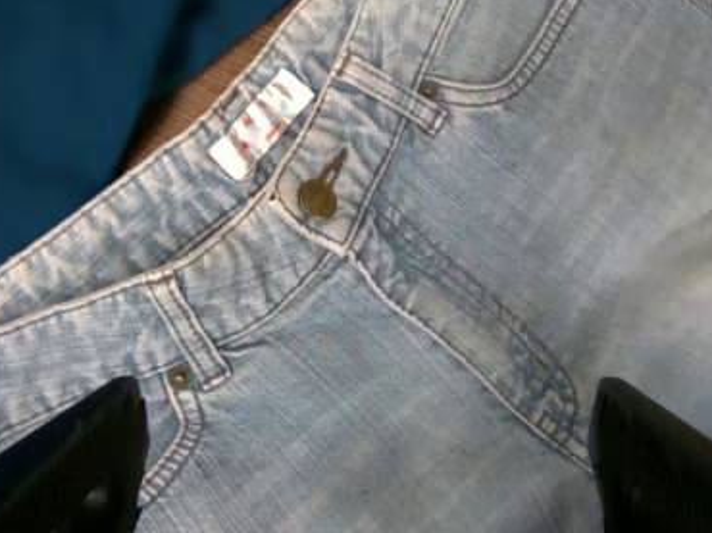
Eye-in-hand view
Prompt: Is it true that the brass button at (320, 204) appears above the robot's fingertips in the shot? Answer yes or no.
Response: yes

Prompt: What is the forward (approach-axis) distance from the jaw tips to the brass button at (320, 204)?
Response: 16.4cm

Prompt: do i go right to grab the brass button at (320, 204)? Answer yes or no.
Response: no

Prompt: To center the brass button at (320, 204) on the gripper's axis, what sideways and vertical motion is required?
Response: left by 2.3cm and down by 5.0cm

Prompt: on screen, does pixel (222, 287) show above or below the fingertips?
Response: above

